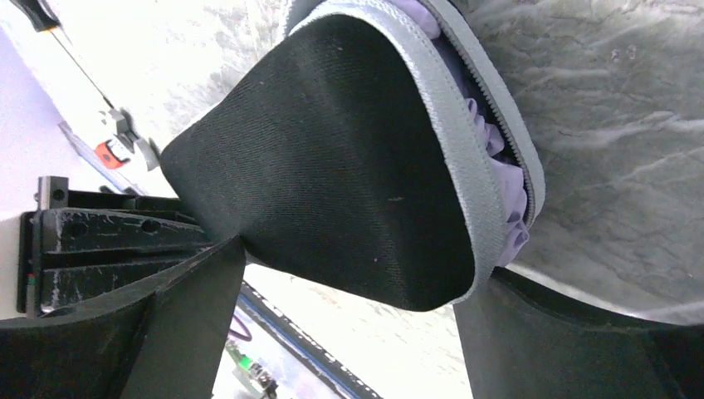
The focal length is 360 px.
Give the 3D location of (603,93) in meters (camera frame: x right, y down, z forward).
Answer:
(0.061, -0.026, 0.089)

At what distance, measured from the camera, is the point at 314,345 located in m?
0.416

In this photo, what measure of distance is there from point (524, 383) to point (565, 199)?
0.060 m

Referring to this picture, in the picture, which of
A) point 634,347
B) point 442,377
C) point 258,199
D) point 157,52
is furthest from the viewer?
point 442,377

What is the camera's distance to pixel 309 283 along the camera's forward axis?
30.5 centimetres

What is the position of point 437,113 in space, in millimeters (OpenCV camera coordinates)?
(17, -18, 78)

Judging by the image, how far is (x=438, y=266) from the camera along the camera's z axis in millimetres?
94

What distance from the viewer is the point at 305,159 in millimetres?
101

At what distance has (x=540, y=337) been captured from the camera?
7.1 cm

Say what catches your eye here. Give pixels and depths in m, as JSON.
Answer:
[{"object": "umbrella", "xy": [332, 166], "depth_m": 0.095}]

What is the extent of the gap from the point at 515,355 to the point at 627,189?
57mm

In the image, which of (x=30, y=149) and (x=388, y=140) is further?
(x=30, y=149)

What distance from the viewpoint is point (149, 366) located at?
8.1 cm

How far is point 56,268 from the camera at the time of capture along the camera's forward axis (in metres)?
0.172

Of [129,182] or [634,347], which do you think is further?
[129,182]

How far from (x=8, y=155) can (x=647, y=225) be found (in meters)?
0.803

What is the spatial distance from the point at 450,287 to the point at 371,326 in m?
0.191

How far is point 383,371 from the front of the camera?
0.319 m
